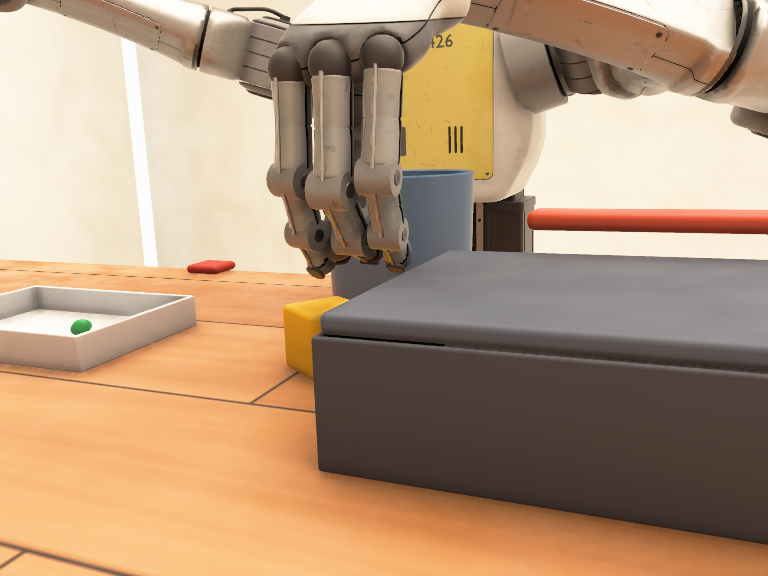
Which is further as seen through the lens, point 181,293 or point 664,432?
point 181,293

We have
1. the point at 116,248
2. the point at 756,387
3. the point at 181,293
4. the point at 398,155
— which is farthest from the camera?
the point at 116,248

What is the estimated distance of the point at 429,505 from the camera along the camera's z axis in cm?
21.9

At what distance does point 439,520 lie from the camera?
0.691ft

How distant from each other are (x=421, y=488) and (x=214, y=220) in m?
4.827

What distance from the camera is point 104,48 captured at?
4.338 metres

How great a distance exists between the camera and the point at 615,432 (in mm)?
201

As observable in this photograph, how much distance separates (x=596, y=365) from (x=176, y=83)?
16.423ft

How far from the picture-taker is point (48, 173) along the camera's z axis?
398.9 centimetres

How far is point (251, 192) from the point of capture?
4.710 metres

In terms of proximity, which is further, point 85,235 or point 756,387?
point 85,235

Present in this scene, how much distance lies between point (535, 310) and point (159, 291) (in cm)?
40.7

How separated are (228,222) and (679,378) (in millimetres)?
4810

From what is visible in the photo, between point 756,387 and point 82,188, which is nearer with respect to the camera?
point 756,387

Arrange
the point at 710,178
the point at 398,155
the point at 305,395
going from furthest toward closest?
the point at 710,178 > the point at 305,395 > the point at 398,155

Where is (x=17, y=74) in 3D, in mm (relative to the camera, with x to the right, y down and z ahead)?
(-2012, -1172, 3766)

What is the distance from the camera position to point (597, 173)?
12.646ft

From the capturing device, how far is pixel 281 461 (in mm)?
253

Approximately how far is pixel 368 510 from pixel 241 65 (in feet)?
2.971

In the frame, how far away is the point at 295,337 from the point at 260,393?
0.117ft

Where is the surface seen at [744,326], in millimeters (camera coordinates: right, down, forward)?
(106, 11, 202)

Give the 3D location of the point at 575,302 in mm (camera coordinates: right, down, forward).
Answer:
(67, 5, 239)

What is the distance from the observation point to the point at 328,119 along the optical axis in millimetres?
287
